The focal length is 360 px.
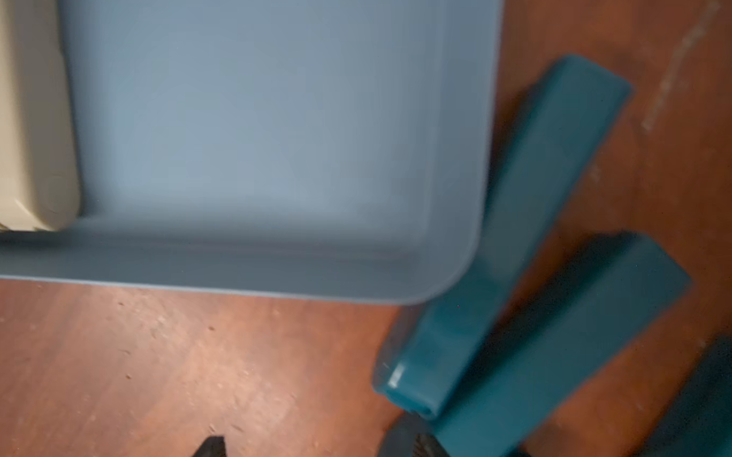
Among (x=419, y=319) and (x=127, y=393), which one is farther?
(x=127, y=393)

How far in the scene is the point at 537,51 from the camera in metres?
0.169

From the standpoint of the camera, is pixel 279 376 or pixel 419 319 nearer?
pixel 419 319

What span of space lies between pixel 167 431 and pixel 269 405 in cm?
6.0

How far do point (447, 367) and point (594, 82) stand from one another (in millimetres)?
110

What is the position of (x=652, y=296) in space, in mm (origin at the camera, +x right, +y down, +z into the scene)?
(107, 25, 147)

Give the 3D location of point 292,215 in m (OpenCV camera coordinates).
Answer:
(-0.035, -0.006, 0.169)

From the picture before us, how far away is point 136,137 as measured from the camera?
0.162 metres

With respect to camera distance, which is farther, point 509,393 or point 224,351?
point 224,351

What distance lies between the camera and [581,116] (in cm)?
13.9

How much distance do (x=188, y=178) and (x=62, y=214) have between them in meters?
0.058

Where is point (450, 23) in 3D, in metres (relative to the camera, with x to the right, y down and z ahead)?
(0.034, -0.080, 0.163)

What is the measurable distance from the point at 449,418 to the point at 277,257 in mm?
100

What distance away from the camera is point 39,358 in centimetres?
17.3

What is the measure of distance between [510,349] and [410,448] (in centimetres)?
5.9

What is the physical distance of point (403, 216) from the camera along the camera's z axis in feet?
0.561

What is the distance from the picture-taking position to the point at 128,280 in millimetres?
131

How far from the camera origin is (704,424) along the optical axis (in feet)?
0.543

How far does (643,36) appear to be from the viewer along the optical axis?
171 millimetres

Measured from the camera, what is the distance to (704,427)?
16.5 centimetres

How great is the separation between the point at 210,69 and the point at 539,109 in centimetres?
13.6
